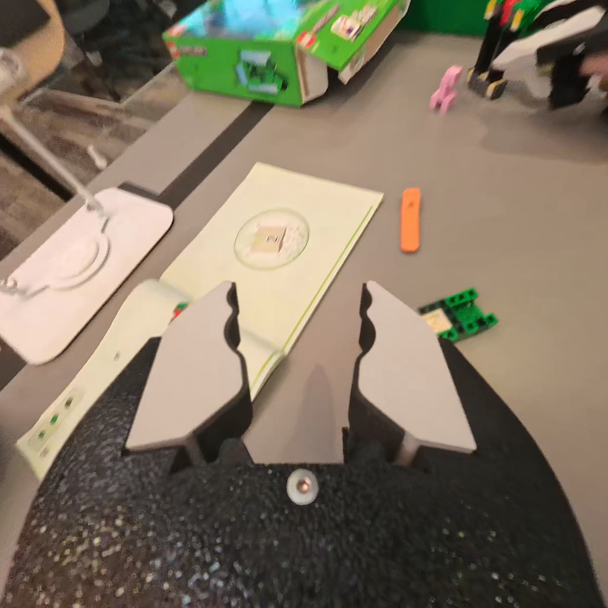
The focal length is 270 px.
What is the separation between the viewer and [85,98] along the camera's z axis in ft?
7.299

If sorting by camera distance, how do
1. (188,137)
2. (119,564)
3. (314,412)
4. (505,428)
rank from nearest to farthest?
(119,564), (505,428), (314,412), (188,137)

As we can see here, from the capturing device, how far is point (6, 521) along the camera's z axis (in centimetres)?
21.4

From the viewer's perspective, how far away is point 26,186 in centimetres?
176.0

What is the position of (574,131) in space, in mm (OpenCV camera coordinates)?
(286, -183, 285)

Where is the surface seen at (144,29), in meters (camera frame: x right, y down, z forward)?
(-1.502, -2.591, 2.455)

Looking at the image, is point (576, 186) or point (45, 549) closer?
point (45, 549)

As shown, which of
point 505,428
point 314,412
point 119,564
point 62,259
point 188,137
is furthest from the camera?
point 188,137

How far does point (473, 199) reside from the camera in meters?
0.271

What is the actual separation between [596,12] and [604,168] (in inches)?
5.05

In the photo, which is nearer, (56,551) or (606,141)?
(56,551)

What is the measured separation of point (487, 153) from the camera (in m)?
0.294

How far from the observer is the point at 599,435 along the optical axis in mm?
174

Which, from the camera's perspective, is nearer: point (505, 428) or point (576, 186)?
point (505, 428)

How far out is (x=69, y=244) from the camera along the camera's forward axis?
345 millimetres

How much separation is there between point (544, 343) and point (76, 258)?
0.482 metres

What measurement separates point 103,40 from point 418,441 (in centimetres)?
332.1

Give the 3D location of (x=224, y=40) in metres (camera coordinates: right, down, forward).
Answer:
(-0.114, -0.374, 0.372)

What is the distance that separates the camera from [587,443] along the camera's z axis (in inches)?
6.85

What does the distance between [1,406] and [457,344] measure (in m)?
0.433

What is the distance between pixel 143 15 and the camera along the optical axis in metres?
2.492

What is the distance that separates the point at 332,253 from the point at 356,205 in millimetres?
67

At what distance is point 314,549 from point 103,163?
2309 mm
